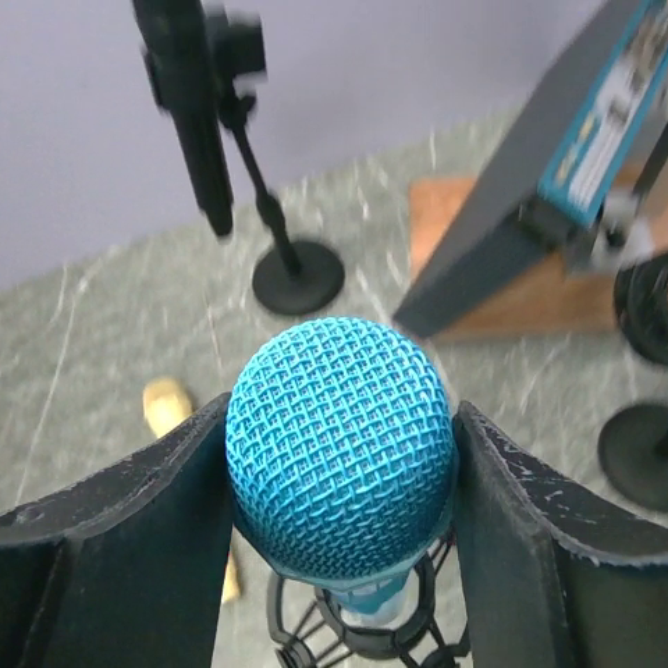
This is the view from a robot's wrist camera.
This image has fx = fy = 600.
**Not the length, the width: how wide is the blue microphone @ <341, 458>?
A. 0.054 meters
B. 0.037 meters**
A.

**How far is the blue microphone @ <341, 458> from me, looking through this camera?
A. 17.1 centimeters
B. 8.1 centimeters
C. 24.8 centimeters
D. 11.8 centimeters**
D.

